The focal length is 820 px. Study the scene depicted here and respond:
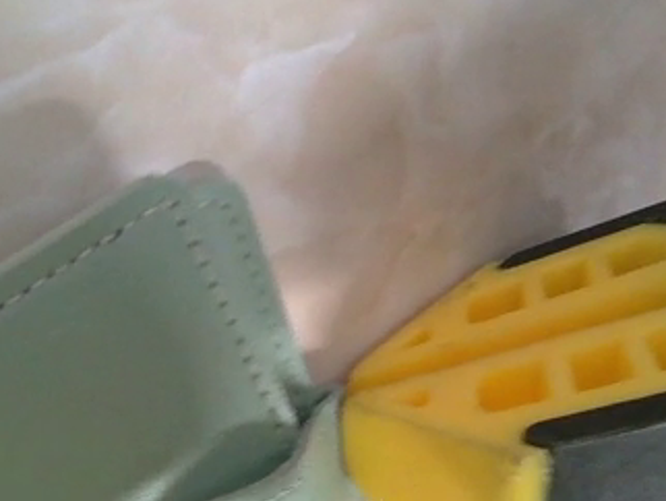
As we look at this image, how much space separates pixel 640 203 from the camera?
0.178m

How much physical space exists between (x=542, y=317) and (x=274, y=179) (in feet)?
0.151

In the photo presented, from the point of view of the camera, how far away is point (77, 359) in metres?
0.092

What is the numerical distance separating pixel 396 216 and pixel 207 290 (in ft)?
0.151

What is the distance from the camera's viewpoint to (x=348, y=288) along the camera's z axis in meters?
0.133

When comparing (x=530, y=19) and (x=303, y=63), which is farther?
(x=530, y=19)

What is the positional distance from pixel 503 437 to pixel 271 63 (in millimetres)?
60

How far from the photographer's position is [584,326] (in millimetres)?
124

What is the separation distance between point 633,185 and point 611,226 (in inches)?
1.48

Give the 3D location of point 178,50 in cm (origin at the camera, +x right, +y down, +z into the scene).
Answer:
(-2.0, -2.6, 10.8)

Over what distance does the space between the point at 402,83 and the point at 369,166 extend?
0.047ft

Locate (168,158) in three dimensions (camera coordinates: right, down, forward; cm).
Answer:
(-2.2, -1.2, 11.0)

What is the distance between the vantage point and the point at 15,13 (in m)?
0.095

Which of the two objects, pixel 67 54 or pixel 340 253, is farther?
pixel 340 253

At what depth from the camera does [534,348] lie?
117 mm

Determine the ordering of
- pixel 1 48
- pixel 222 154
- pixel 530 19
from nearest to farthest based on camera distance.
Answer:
pixel 1 48 → pixel 222 154 → pixel 530 19

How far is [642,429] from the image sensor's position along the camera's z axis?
9.3cm

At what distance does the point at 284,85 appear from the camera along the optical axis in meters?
0.118

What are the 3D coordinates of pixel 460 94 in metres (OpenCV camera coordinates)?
(0.021, -0.026, 0.140)

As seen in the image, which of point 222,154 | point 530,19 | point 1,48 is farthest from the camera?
point 530,19

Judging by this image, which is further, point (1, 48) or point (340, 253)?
point (340, 253)

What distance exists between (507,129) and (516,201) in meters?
0.014

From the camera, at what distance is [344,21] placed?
12.3cm
